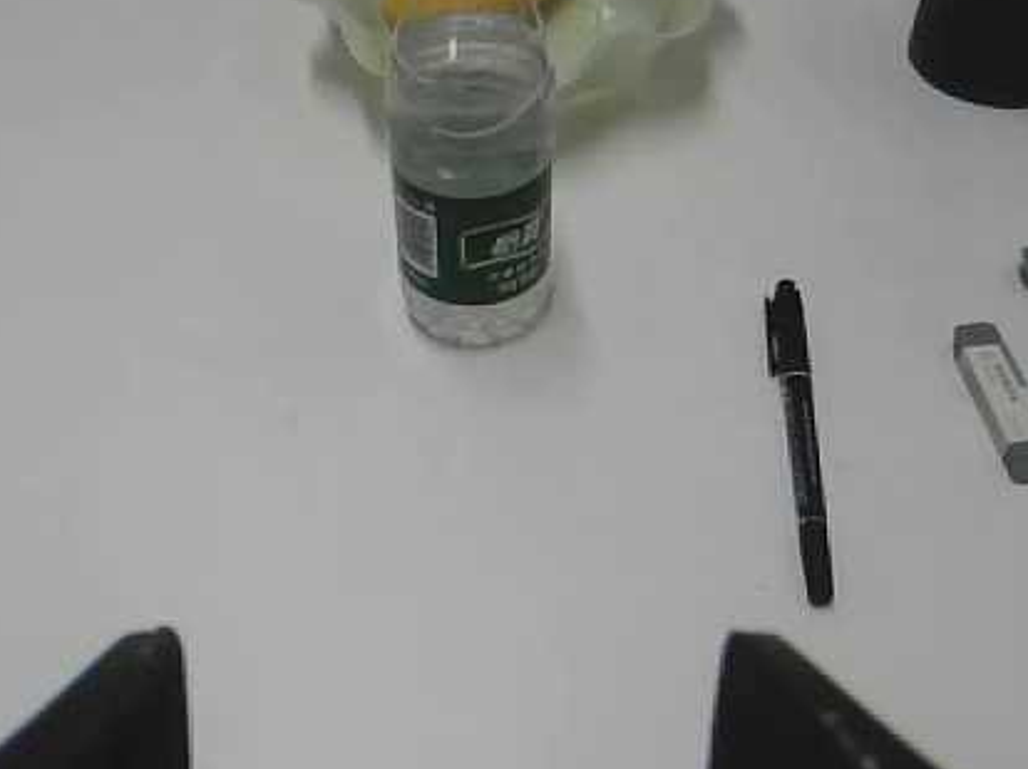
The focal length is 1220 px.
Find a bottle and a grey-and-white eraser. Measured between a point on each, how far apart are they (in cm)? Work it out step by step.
Bottle: pixel (470, 90), depth: about 39.8 cm
Grey-and-white eraser: pixel (1021, 435), depth: about 42.0 cm
Gap in the image plane: about 22.0 cm
Depth gap = 42.0 - 39.8 = 2.2 cm
Total distance = sqrt(gap in the image plane^2 + depth gap^2) = sqrt(22.0^2 + 2.2^2) = 22.1 cm
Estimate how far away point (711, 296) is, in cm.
48.7
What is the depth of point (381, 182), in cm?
54.7
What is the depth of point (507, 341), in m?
0.478
